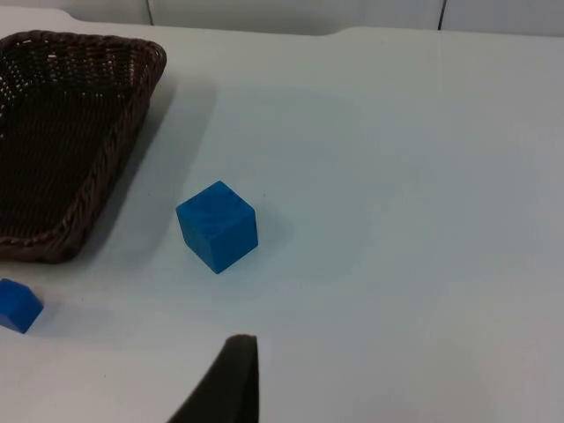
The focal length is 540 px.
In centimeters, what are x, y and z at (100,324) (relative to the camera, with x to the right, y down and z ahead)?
(-14.7, 8.0, 43.9)

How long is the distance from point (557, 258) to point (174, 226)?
1.124 feet

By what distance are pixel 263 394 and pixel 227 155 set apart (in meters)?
0.26

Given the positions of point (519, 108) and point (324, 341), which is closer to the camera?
point (324, 341)

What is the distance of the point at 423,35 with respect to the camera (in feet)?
2.31

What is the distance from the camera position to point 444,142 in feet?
1.88

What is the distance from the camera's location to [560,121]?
0.59 meters

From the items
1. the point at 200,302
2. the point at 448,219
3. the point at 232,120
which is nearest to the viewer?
the point at 200,302

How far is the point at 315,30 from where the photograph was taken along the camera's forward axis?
74.3cm

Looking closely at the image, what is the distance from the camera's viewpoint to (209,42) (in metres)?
0.70

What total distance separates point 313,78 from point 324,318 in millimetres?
329

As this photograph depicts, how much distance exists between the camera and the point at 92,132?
0.57 m

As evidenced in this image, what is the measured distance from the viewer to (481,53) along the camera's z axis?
676 millimetres

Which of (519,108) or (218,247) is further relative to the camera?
(519,108)

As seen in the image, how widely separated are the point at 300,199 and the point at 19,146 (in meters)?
0.30

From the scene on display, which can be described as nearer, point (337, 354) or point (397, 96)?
point (337, 354)

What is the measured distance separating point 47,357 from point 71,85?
0.34m

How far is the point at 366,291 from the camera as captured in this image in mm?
454

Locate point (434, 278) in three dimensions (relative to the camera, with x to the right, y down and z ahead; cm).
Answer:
(13.1, 4.4, 46.1)

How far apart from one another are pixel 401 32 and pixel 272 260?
1.325 ft

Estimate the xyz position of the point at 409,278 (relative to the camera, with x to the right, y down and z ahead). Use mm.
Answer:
(110, 45, 461)

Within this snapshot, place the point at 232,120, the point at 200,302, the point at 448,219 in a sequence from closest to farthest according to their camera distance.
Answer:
the point at 200,302, the point at 448,219, the point at 232,120

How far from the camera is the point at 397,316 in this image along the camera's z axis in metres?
0.44
